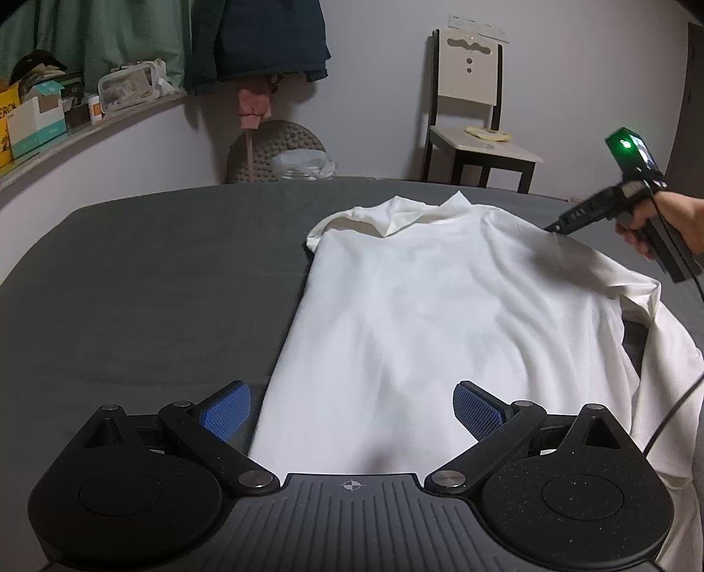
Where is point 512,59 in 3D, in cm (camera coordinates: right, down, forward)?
(84.5, -128.3, 117.8)

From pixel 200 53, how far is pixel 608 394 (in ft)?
4.353

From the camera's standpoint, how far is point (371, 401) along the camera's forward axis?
219mm

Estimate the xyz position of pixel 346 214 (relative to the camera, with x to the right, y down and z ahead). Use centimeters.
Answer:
(-0.2, -11.2, 38.0)

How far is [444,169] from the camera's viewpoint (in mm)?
1451

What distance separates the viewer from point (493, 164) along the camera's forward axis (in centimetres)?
117.5

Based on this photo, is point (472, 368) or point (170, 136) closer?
point (472, 368)

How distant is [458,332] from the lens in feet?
0.892

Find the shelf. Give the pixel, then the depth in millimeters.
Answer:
(110, 121), 554 millimeters

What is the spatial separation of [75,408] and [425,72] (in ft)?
5.651

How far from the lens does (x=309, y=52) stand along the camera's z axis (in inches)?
37.03

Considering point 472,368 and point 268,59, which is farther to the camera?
point 268,59

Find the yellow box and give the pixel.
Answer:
[8,127]

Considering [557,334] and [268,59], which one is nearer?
[557,334]

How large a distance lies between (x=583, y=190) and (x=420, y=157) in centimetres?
119.0

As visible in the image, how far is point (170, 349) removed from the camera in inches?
9.78

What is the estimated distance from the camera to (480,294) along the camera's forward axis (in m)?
0.312

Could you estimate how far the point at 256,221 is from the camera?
0.405 metres

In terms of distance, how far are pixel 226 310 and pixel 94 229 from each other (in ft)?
1.106
